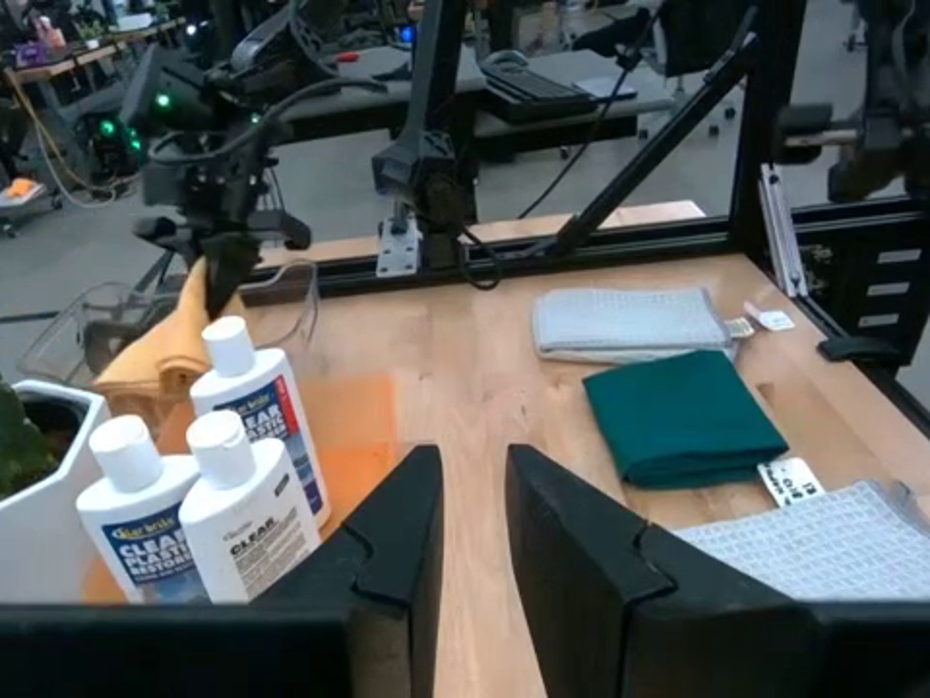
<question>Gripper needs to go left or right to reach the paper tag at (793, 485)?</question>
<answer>right</answer>
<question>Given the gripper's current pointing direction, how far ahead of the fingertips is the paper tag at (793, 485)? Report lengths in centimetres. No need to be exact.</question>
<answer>~28 cm</answer>
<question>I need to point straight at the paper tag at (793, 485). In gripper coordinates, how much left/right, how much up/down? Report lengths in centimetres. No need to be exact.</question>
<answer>right 26 cm, down 18 cm</answer>
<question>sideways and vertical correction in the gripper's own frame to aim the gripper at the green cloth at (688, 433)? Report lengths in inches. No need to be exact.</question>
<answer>right 8 in, down 6 in</answer>
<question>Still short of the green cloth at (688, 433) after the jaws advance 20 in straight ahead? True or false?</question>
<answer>false</answer>
